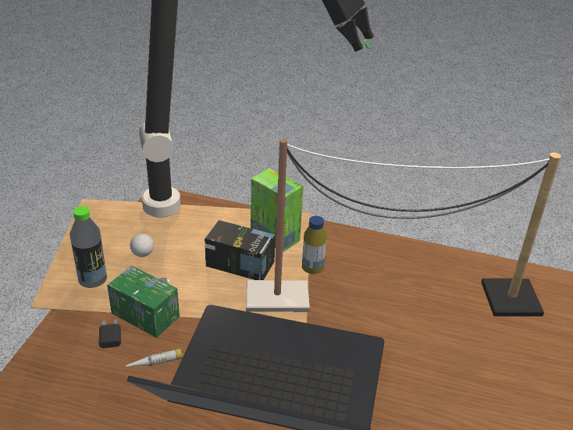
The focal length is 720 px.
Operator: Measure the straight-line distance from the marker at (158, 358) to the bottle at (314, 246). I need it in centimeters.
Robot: I'd say 39 cm.
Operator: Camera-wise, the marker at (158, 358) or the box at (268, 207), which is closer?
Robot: Closer: the marker
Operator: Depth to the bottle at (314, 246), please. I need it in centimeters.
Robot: Roughly 146 cm.
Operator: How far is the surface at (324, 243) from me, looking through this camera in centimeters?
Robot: Roughly 146 cm.
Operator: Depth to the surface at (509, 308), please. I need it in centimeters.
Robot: The depth is 142 cm.
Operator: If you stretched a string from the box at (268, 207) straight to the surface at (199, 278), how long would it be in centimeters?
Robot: Around 21 cm, point to point.
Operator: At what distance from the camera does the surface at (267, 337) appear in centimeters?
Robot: The depth is 134 cm.
